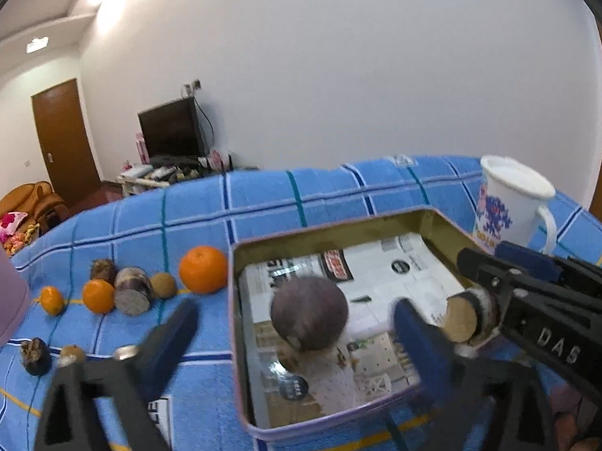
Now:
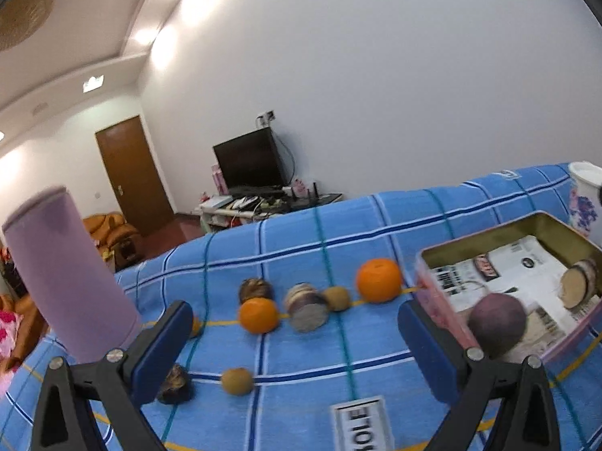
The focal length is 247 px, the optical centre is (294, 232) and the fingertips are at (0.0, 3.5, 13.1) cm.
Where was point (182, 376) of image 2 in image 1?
[39, 350]
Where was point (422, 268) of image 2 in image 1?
[231, 261]
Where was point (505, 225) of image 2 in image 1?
[372, 219]
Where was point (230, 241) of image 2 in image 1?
[93, 219]
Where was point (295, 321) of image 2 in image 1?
[120, 305]
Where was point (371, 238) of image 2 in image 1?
[210, 222]
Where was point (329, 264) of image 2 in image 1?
[166, 248]
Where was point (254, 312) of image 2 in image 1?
[93, 292]
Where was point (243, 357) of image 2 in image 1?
[85, 336]
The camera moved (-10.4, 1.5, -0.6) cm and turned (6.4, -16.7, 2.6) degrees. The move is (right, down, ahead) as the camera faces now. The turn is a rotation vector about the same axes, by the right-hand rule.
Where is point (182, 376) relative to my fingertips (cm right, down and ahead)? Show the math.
In image 1: (39, 350)
Lens distortion: too large to triangulate
Depth ≈ 17.5 cm
Right of the camera ≈ -10.0 cm
Down from the camera ≈ 12.8 cm
Offset = (right, down, depth) − fingertips = (-10.0, 12.8, 17.5) − (0.0, 3.5, 13.1) = (-10.0, 9.3, 4.4) cm
If I closed now, would that point be between the fingertips? no
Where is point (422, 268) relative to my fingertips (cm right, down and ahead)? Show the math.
In image 1: (231, 261)
Lens distortion: too large to triangulate
Depth ≈ 19.7 cm
Right of the camera ≈ 11.4 cm
Down from the camera ≈ 3.3 cm
Offset = (right, down, depth) − fingertips = (11.4, 3.3, 19.7) − (0.0, 3.5, 13.1) = (11.4, -0.2, 6.6) cm
If I closed now, would that point be between the fingertips? no
